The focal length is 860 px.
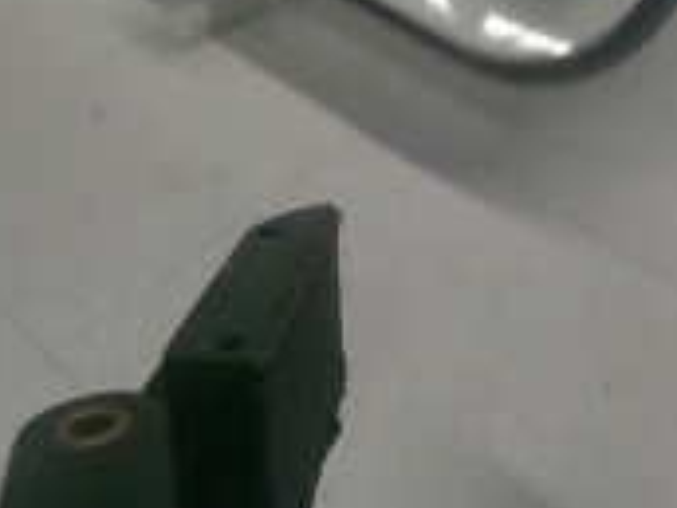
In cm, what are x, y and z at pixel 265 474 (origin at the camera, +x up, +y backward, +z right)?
(-1.9, -7.5, -0.6)

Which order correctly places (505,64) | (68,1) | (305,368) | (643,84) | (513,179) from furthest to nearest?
1. (68,1)
2. (643,84)
3. (513,179)
4. (505,64)
5. (305,368)

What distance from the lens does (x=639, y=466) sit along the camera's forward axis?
0.140 m

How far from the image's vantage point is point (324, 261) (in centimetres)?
9.5

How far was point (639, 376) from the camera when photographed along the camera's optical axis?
0.499 feet

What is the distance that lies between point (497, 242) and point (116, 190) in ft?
0.274

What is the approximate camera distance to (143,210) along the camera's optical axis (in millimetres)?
189

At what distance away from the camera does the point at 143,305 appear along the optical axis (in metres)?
0.171

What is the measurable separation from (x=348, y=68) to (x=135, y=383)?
0.099 metres

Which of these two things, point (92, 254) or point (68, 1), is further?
point (68, 1)

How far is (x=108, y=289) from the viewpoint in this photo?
0.175m

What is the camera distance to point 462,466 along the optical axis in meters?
0.143

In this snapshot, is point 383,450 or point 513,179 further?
point 513,179

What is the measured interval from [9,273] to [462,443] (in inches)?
3.78

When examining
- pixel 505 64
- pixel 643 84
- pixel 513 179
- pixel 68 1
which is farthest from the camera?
pixel 68 1

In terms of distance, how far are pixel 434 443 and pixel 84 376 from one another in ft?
0.210

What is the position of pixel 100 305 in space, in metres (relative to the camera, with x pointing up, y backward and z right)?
(-0.010, -0.172, -0.045)

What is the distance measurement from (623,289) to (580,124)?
0.051 meters

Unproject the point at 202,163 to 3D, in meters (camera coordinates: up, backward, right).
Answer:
(0.021, -0.198, -0.030)

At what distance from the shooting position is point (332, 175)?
0.632 feet

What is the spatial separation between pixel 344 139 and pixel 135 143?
4.8 cm

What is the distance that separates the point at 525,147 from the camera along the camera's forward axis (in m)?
0.195

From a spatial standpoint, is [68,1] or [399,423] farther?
[68,1]
